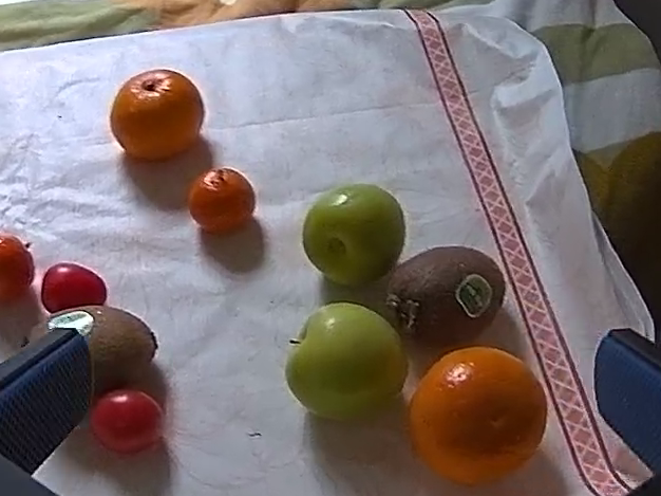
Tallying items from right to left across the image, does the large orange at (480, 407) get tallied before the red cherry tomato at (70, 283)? Yes.
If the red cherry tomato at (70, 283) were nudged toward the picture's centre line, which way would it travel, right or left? Right.
